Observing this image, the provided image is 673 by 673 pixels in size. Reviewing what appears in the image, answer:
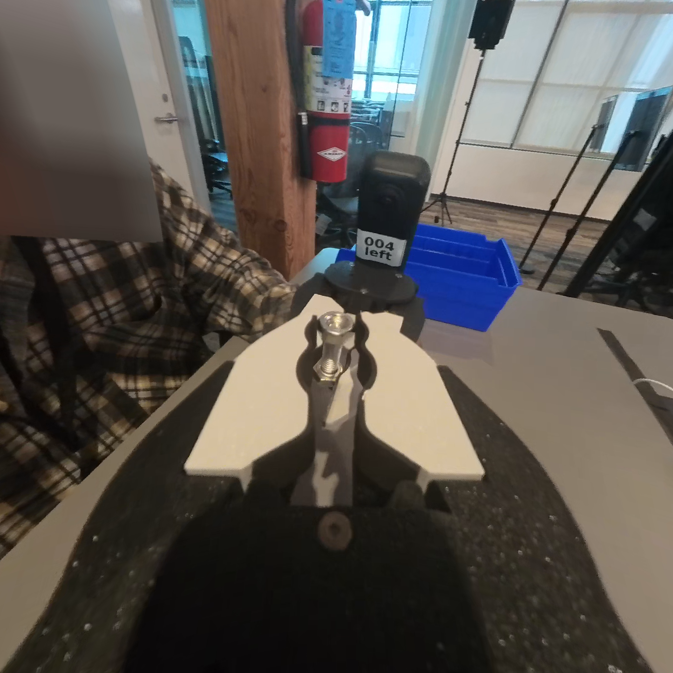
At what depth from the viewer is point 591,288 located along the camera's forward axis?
208.6cm

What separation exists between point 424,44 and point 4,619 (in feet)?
16.60

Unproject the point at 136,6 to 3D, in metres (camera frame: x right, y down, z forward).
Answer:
(-1.050, -1.731, 1.479)

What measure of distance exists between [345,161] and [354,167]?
6.952 ft

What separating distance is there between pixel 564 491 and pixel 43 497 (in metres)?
0.51

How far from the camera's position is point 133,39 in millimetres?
1503

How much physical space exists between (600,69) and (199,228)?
17.818 ft

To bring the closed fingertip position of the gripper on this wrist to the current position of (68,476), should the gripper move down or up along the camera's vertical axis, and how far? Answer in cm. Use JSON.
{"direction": "down", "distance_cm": 14.9}

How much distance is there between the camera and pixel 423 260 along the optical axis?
623 millimetres

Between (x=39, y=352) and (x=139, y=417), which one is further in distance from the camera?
(x=139, y=417)

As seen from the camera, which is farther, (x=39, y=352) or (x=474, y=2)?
(x=474, y=2)

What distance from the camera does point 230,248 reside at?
42.9cm

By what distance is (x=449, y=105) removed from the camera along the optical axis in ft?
12.11

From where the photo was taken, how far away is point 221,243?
0.42 meters

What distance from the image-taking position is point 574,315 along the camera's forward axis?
0.56 metres

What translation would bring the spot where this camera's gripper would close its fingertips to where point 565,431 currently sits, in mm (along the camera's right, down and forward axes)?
(277, 124, 198)

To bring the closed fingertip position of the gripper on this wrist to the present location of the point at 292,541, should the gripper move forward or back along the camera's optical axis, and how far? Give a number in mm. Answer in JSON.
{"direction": "back", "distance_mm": 96}

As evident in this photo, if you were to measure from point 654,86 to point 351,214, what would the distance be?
14.039ft

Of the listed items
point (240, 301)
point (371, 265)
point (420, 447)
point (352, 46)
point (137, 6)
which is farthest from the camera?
point (137, 6)

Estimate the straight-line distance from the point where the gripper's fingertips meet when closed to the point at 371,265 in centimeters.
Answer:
11.7

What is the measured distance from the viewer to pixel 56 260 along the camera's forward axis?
26.3 centimetres

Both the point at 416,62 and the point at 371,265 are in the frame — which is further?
the point at 416,62

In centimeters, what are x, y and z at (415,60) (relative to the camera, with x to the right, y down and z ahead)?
(101.9, -356.4, 364.1)

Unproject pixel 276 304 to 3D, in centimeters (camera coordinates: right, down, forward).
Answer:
(-7.9, -4.2, 37.1)

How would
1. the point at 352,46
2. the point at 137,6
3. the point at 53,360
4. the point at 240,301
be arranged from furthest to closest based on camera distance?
the point at 137,6 > the point at 352,46 > the point at 240,301 > the point at 53,360

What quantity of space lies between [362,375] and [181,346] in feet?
1.25

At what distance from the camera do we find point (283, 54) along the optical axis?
554mm
